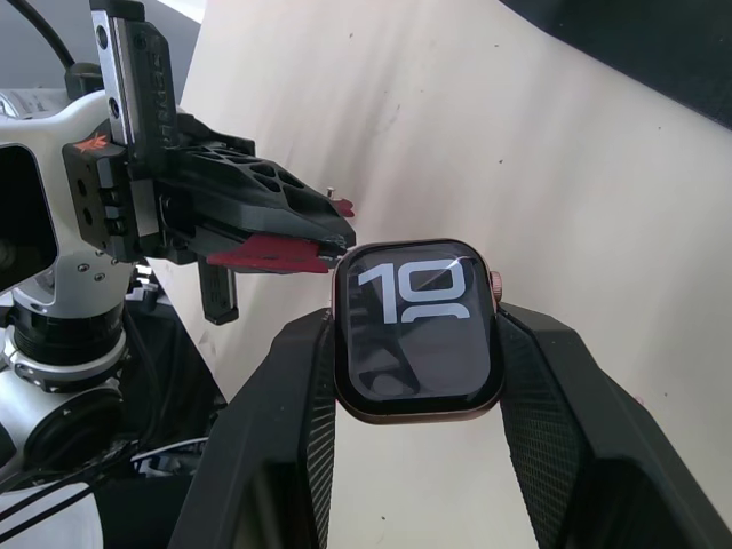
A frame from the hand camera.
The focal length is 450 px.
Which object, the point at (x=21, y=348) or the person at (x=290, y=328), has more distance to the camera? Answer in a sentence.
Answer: The camera can't see the person from here.
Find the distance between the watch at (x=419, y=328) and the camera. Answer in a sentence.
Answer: It's about 9 centimeters away.
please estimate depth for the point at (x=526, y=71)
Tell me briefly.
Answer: Around 20 centimeters.
